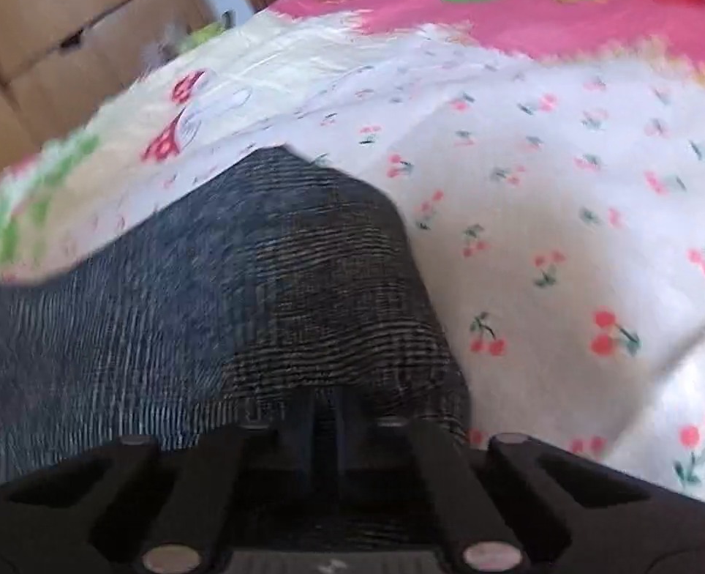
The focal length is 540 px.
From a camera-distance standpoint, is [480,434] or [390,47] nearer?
[480,434]

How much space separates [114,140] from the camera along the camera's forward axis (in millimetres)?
572

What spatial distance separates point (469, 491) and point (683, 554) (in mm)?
32

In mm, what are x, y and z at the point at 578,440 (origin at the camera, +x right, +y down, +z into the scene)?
(55, 38, 122)

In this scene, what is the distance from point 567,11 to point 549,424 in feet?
1.246

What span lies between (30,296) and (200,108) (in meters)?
0.369

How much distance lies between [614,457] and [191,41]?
204.1 centimetres

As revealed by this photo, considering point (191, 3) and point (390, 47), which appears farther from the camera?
point (191, 3)

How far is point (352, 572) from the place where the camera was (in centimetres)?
5.5

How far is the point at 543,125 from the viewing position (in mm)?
223

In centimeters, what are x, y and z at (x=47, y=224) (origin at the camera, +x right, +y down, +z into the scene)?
(-29.4, -5.9, 46.4)

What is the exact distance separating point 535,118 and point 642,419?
15.8 cm

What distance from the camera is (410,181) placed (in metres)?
0.238

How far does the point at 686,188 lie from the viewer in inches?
6.54

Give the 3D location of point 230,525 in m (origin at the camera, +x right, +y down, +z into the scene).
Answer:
(-0.016, 0.032, 0.066)

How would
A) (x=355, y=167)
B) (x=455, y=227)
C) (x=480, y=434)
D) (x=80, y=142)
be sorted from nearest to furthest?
(x=480, y=434) → (x=455, y=227) → (x=355, y=167) → (x=80, y=142)

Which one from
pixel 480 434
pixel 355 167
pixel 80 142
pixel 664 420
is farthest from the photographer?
pixel 80 142

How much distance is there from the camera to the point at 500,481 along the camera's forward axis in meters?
0.079

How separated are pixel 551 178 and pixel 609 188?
0.97 inches

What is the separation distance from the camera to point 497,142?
22.7 cm

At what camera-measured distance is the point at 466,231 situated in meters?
0.198

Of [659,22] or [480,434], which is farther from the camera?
[659,22]

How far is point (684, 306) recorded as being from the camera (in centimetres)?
13.4
